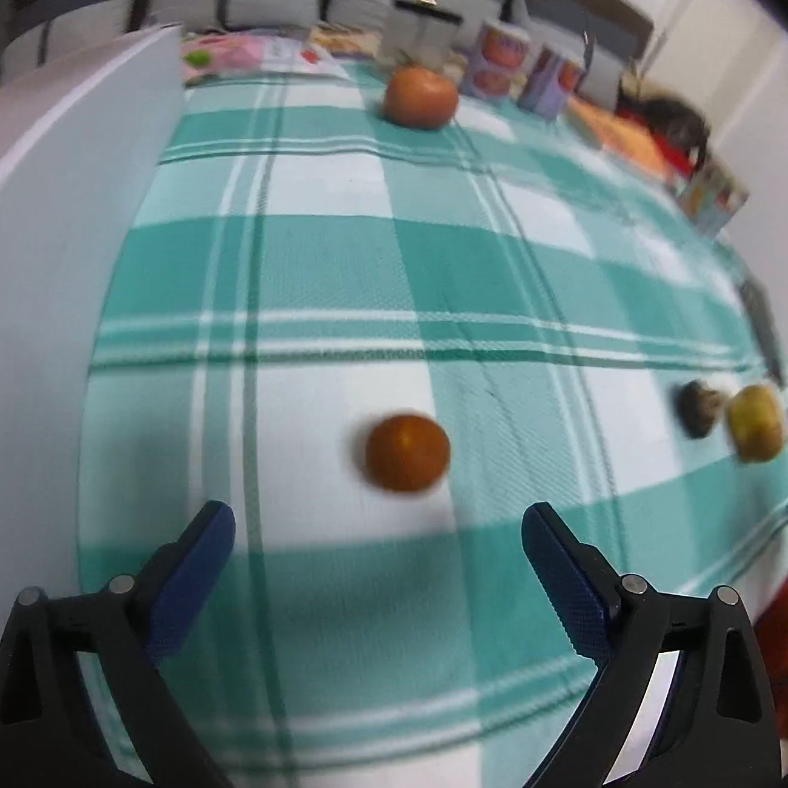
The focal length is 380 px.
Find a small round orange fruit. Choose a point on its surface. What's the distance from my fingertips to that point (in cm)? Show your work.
Where the fingertips would meet: at (377, 498), depth ≈ 13.1 cm
Small round orange fruit: at (407, 450), depth ≈ 12.7 cm
Ahead = object depth - fingertip depth = 12.7 - 13.1 = -0.4 cm
Right of the fingertips ≈ 1.0 cm
Down from the fingertips ≈ -1.8 cm
Total distance = sqrt(ahead^2 + right^2 + down^2) = sqrt((-0.4)^2 + 1.0^2 + (-1.8)^2) = 2.1 cm
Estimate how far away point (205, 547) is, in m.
0.087
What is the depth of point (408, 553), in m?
0.136
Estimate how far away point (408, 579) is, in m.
0.132
